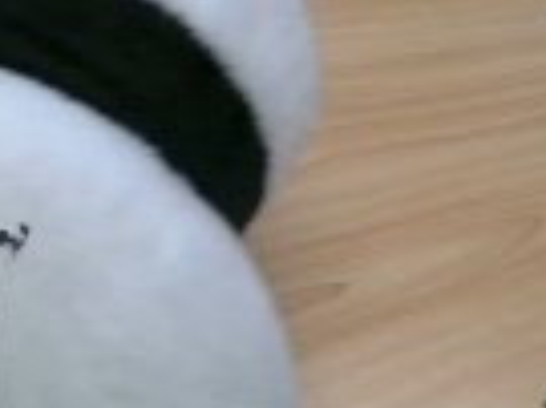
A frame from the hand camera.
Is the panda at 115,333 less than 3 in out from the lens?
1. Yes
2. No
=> 2
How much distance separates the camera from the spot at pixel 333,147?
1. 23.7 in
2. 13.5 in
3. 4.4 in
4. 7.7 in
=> 2
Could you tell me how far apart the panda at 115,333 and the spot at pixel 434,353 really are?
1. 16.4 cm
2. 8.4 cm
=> 1
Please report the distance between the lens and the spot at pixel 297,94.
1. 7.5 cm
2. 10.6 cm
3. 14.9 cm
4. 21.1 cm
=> 4
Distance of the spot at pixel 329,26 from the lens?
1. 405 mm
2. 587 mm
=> 1
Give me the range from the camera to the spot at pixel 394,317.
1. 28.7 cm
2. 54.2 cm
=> 1
